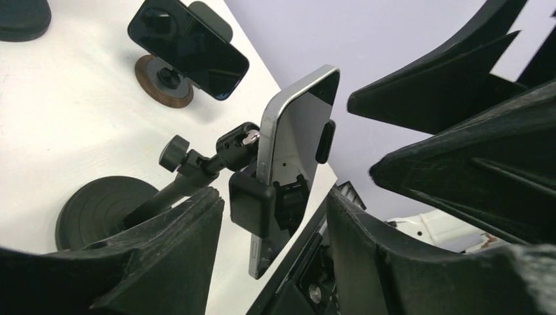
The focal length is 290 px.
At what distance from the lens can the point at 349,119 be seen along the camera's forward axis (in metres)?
0.738

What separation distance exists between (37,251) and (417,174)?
0.294m

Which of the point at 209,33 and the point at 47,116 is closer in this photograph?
the point at 47,116

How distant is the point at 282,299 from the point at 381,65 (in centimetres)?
54.8

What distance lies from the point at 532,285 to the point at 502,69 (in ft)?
2.295

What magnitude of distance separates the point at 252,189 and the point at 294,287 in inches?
13.92

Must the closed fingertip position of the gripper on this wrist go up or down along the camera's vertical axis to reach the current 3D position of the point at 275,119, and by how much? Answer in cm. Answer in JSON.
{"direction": "up", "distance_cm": 3.4}

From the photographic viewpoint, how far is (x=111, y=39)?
0.396 metres

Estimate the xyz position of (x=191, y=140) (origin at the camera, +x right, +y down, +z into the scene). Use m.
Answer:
(-0.136, -0.031, 0.427)

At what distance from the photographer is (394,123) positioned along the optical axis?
19.8cm

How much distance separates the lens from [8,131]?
25.8 centimetres

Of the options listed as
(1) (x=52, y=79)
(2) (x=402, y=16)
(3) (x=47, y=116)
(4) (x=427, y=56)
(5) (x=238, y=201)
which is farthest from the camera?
(2) (x=402, y=16)

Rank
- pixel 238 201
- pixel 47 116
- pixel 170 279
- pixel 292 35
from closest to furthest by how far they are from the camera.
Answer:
pixel 170 279
pixel 238 201
pixel 47 116
pixel 292 35

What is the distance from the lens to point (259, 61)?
2.388 ft

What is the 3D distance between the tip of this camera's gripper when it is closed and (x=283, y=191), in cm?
1.1

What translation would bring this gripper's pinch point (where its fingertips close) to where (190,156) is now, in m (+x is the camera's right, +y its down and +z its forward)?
(-0.061, -0.019, 0.056)

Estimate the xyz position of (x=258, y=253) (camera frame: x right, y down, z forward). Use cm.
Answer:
(-1.4, 5.3, 16.2)

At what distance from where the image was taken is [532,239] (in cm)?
10.9

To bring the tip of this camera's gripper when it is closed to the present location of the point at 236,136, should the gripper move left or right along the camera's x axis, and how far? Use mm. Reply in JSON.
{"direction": "left", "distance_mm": 25}

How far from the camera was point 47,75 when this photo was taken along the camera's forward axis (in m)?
0.307

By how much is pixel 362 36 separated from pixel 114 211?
62.6 centimetres

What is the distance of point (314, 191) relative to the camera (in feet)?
2.079

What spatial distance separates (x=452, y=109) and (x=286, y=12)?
63.9cm

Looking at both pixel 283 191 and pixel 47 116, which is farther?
pixel 47 116

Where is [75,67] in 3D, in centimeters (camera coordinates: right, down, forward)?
(-24.7, -11.1, 33.6)

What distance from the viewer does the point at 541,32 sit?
520 millimetres

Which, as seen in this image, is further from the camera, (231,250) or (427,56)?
(231,250)
